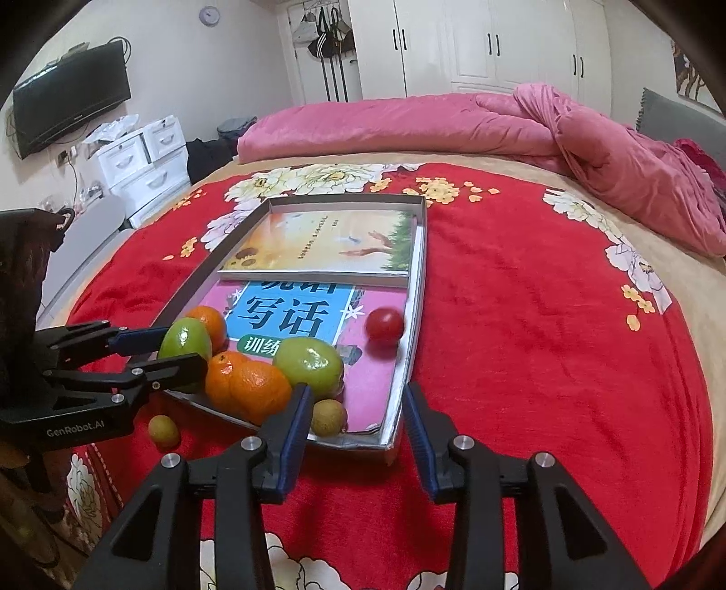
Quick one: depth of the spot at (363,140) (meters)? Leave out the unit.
0.592
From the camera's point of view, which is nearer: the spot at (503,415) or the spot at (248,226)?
spot at (503,415)
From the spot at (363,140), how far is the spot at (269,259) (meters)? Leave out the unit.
0.500
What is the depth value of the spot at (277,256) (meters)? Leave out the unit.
0.285
